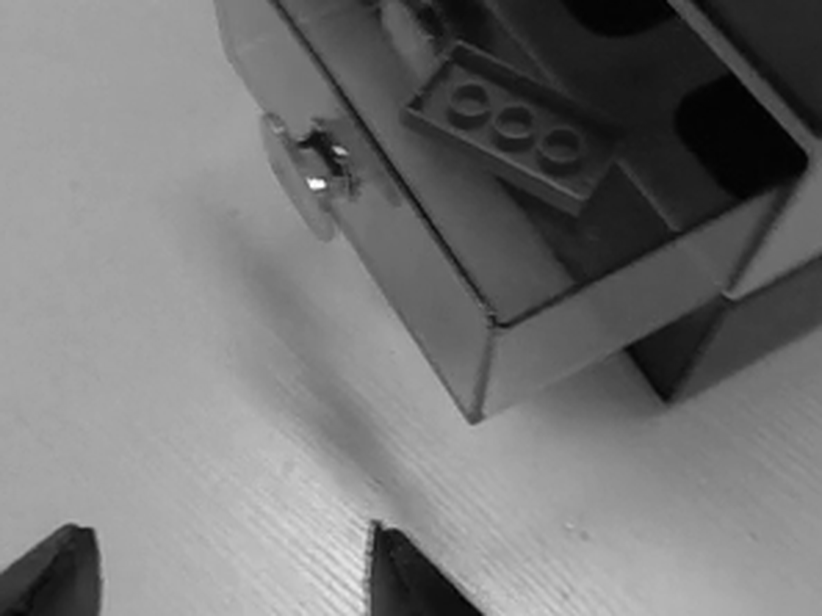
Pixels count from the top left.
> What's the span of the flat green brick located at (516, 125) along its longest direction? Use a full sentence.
In the real world, the longest dimension of the flat green brick located at (516, 125) is about 67 mm.
